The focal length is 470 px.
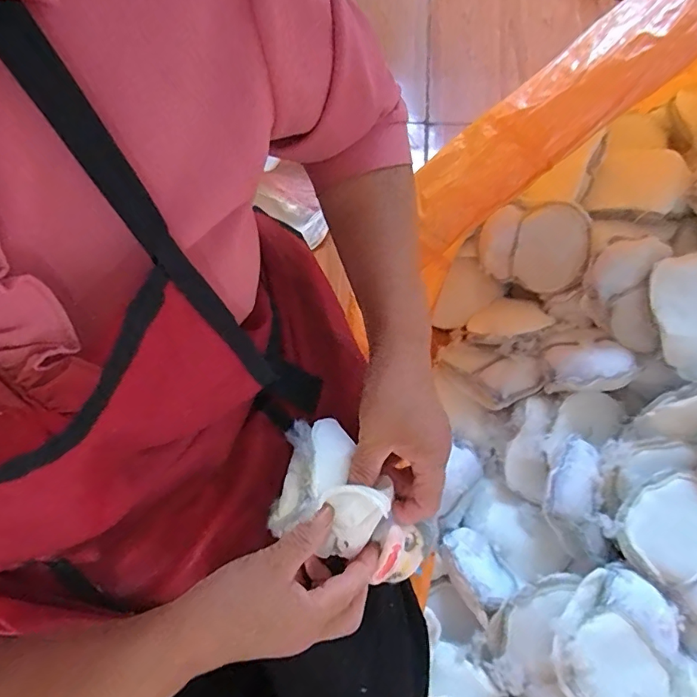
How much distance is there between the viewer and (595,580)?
0.575 m

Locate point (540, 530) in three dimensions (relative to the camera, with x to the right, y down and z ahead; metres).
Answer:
(0.279, 0.264, 0.687)

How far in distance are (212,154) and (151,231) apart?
0.162ft

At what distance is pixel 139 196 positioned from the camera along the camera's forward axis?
7.29 inches

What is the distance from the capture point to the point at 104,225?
0.620 ft

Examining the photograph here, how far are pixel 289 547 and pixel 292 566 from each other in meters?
0.013

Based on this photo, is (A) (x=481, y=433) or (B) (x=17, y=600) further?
(A) (x=481, y=433)

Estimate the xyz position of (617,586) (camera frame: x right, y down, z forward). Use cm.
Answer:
(31.3, 27.7, 55.0)

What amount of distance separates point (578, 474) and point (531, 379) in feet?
0.523

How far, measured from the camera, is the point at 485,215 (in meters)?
0.636

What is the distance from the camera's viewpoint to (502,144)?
0.576 metres

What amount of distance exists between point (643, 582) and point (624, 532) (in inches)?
2.25

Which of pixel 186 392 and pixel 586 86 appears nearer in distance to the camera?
pixel 186 392

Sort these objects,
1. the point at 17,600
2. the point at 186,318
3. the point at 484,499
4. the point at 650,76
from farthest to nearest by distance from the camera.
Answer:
the point at 484,499 → the point at 650,76 → the point at 17,600 → the point at 186,318

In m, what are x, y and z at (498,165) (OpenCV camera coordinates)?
(0.187, -0.229, 0.590)

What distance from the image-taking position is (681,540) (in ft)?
1.850

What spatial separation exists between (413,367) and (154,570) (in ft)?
0.807

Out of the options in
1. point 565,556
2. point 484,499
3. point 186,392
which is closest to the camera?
point 186,392

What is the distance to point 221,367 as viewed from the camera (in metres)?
0.264

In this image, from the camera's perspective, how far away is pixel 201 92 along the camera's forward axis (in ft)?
0.668

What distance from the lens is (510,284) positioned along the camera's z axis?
82.4cm

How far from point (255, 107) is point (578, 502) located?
61.2 cm

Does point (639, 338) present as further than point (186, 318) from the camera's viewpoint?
Yes
